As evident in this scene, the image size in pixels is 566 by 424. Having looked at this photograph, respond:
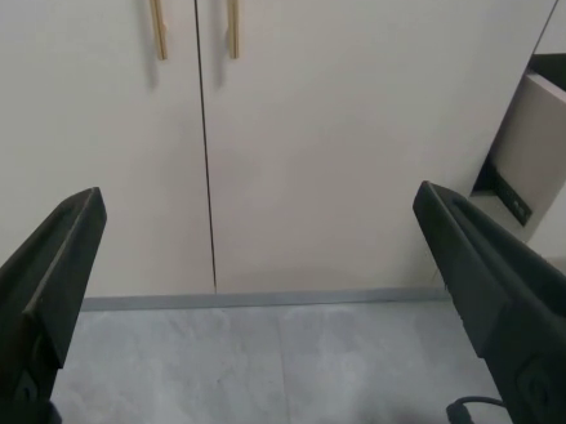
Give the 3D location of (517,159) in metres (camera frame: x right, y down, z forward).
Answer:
(0.309, -0.070, 0.602)

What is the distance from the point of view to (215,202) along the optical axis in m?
0.62

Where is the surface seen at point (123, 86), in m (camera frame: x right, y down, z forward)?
(-0.194, -0.152, 0.488)

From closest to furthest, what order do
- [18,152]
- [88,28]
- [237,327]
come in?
1. [88,28]
2. [18,152]
3. [237,327]

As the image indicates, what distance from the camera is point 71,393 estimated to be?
2.278 ft

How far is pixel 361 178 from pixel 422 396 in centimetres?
41.3

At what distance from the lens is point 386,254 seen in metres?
0.75

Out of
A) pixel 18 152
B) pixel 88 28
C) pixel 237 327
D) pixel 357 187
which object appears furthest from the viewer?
pixel 237 327

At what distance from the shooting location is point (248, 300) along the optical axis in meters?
0.87

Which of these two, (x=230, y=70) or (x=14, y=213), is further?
(x=14, y=213)

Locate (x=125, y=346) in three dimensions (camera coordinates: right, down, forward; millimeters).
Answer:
(-305, 258, 776)

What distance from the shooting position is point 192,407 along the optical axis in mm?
706

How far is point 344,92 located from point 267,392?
52.2 cm

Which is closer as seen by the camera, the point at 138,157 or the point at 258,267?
the point at 138,157

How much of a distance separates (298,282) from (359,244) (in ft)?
0.43

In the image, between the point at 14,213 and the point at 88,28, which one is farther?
the point at 14,213

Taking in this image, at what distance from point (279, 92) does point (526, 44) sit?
294 mm

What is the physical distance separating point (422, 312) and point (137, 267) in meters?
0.58

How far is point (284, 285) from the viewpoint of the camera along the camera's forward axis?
30.30 inches

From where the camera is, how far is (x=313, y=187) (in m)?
0.63

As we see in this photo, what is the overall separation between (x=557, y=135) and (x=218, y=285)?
0.53 m

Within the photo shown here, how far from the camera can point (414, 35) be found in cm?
50.4

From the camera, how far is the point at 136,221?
24.63 inches
